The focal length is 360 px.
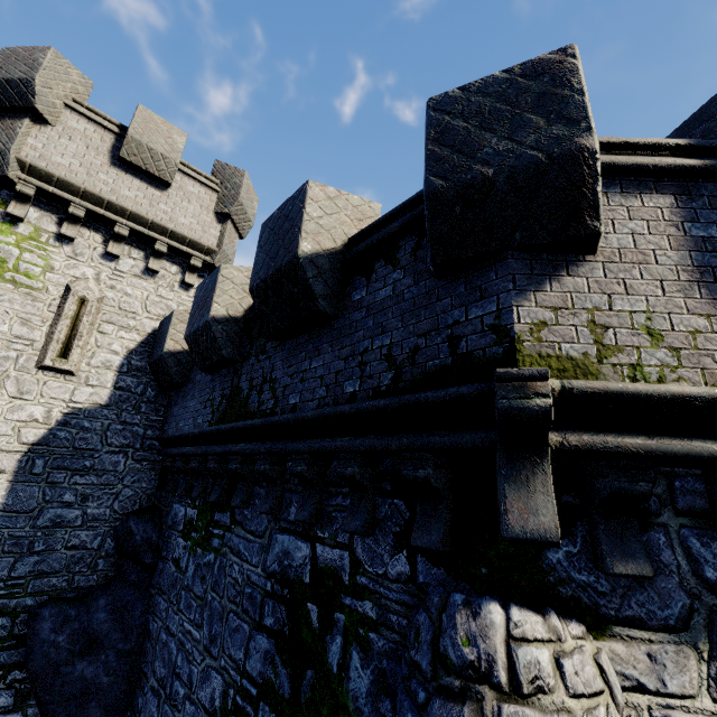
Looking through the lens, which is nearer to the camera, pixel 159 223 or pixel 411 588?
pixel 411 588

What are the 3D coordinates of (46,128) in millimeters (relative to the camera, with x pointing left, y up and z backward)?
(7792, 5750, -8953)

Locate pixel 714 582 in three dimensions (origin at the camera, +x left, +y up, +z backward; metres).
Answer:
(-2.81, -1.76, -2.83)

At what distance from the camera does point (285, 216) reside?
514cm

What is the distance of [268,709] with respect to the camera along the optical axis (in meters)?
4.43

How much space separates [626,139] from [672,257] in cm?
132

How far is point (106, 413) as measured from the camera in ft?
29.6

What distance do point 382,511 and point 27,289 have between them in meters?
9.84

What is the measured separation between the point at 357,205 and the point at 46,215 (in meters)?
8.67

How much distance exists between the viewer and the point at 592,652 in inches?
103

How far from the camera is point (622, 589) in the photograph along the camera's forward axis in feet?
9.32

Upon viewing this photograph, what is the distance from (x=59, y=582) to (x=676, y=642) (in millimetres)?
10668

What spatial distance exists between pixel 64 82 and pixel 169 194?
331cm

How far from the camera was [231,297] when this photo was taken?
7.03 metres

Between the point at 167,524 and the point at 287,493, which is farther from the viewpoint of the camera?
the point at 167,524

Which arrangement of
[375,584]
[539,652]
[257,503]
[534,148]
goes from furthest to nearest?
1. [257,503]
2. [375,584]
3. [534,148]
4. [539,652]

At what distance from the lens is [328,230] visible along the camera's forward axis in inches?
195

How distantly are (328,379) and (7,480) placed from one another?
808 cm

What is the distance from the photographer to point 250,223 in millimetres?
12766

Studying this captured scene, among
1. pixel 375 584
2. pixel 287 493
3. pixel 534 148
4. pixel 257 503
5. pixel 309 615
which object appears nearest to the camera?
pixel 534 148

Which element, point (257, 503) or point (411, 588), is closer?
point (411, 588)

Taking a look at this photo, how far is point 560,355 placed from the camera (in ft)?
9.02

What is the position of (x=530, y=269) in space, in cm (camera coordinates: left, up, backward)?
(-144, 75, -301)
